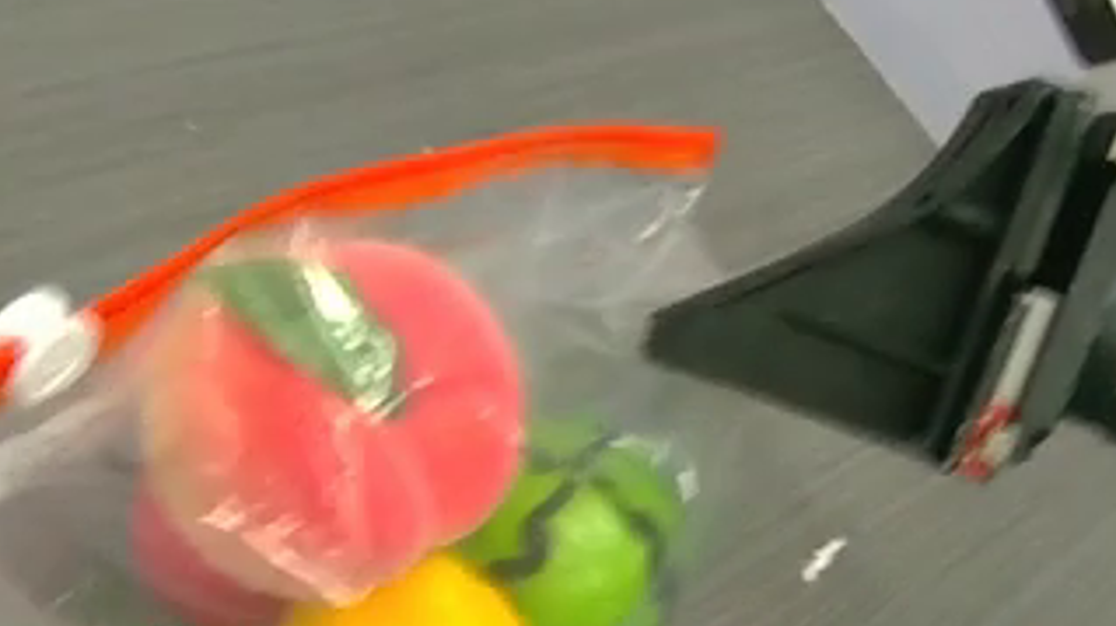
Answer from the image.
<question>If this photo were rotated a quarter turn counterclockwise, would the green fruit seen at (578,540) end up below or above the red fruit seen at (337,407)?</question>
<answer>Above</answer>
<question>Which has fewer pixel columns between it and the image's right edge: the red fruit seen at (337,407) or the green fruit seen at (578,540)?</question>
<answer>The green fruit</answer>
